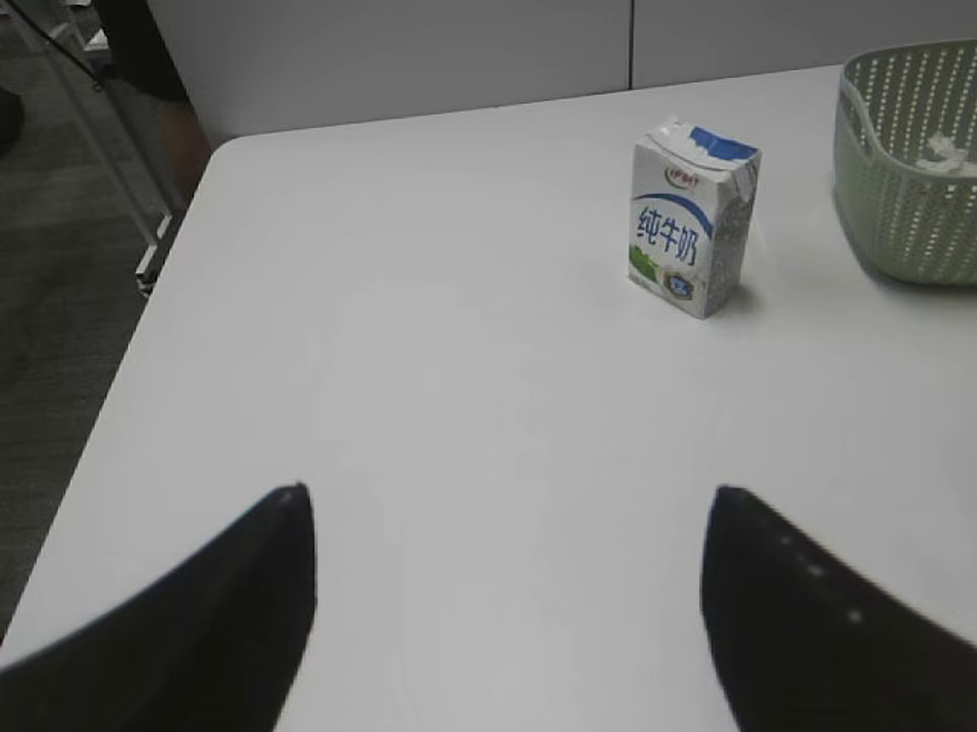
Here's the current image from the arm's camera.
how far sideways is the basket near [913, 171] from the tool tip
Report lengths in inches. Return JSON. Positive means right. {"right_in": 9.1}
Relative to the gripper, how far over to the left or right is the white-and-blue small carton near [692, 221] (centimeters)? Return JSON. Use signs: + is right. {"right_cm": 11.1}
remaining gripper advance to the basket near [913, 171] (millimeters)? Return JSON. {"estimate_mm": 331}
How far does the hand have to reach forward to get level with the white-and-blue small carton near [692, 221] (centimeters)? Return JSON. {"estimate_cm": 33.2}
